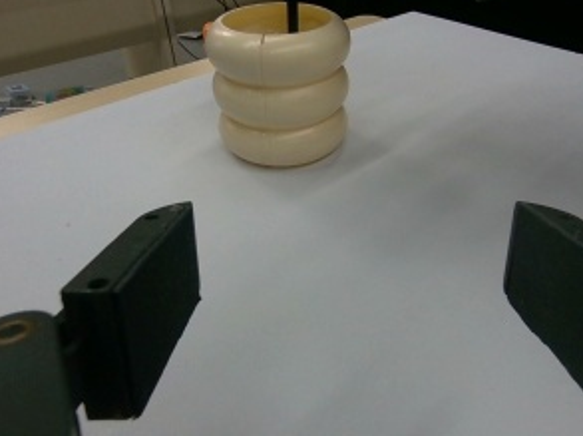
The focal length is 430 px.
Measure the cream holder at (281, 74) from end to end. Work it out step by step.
Real span ≈ 12.6 cm
Opposite edges: (277, 2), (277, 166)
Span in the image = 166 − 2 = 164 px
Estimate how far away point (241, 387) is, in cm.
19.1
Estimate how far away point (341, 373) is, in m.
0.196
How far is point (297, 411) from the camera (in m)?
0.182
